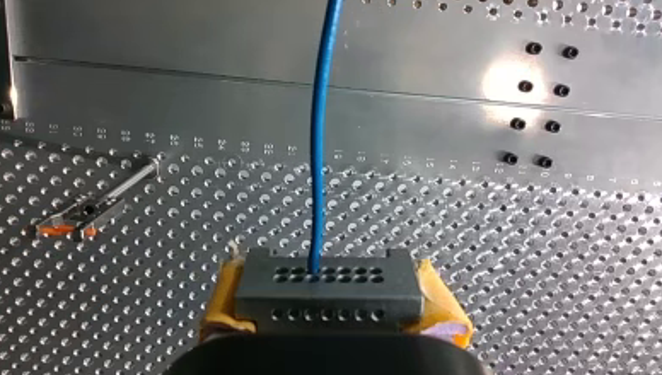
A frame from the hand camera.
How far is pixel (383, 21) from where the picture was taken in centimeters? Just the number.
41.3

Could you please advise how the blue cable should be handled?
Please move it gently and avoid pulling hard or bending it sharply.

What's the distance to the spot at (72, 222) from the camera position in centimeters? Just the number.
29.6

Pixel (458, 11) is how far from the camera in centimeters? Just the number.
41.3

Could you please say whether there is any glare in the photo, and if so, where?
Yes, there is a bright glare on the smooth metal near the small black pieces at the upper right.

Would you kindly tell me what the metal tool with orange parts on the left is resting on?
It is resting on the perforated metal surface.

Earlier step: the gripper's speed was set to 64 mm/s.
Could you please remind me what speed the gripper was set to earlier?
The gripper's speed was set to 64 mm/s.

